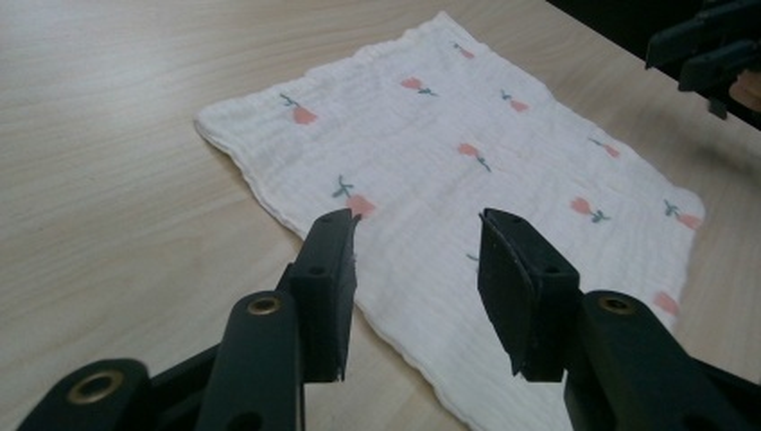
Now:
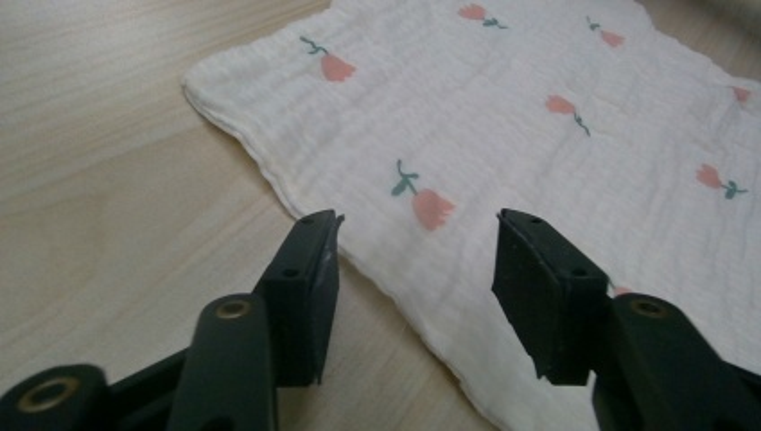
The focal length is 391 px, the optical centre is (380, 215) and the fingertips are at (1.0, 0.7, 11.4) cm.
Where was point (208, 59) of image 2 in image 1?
[214, 105]
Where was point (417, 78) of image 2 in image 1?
[362, 125]
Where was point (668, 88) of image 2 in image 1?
[557, 143]
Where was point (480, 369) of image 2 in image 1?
[450, 373]
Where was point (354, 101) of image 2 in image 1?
[314, 137]
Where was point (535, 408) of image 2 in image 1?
[499, 408]
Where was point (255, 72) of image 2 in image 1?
[245, 115]
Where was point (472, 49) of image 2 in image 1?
[407, 108]
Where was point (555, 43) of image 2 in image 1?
[473, 108]
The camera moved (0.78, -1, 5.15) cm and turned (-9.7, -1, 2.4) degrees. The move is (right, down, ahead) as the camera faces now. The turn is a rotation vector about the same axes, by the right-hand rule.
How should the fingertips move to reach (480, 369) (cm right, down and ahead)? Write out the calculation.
In image 1: (450, 373)
Lens distortion: small
Corrected for the turn = (450, 373) rotated by (9.7, 1, -2.4) degrees = (458, 298)
Parallax in y = 298 − 369 = -71 px
Pixels from centre = 298 − 215 = 83 px
Depth = (focal length × move down − pixels from centre × move ahead) / parallax = (391 × (-1) − 83 × 5.15) / (-71) = (-391 − 427.45) / (-71) = -818.45 / (-71) = 11.5 cm
Right of the camera = (x − centre x) × depth / focal length = (480 − 380) × 11.5 / 391 = 2.9 cm
Down from the camera = (y − centre y) × depth / focal length = (369 − 215) × 11.5 / 391 = 4.5 cm
From the fingertips = (right, down, depth) − fingertips = (2.9, 4.5, 11.5) − (1.0, 0.7, 11.4) = (1.9, 3.8, 0.1) cm
Between the fingers? no
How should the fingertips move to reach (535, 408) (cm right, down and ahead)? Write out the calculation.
In image 1: (499, 408)
Lens distortion: small
Corrected for the turn = (499, 408) rotated by (9.7, 1, -2.4) degrees = (505, 327)
Parallax in y = 327 − 408 = -81 px
Pixels from centre = 327 − 215 = 112 px
Depth = (focal length × move down − pixels from centre × move ahead) / parallax = (391 × (-1) − 112 × 5.15) / (-81) = (-391 − 576.8) / (-81) = -967.8 / (-81) = 11.9 cm
Right of the camera = (x − centre x) × depth / focal length = (535 − 380) × 11.9 / 391 = 4.7 cm
Down from the camera = (y − centre y) × depth / focal length = (408 − 215) × 11.9 / 391 = 5.9 cm
From the fingertips = (right, down, depth) − fingertips = (4.7, 5.9, 11.9) − (1.0, 0.7, 11.4) = (3.7, 5.2, 0.5) cm
Between the fingers? no
